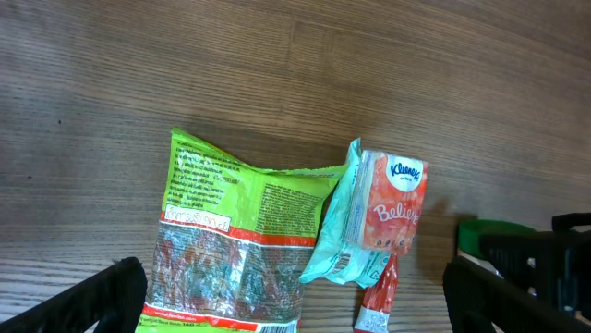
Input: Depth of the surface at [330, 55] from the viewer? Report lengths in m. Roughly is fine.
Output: 0.27 metres
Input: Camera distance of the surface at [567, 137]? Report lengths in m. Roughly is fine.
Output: 0.36 metres
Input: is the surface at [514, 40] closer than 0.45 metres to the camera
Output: Yes
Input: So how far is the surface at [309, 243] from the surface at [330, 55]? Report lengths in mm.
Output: 168 millimetres
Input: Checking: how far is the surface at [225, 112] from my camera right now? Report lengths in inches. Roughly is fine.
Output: 10 inches
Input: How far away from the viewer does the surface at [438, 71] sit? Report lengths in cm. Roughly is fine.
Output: 31 centimetres
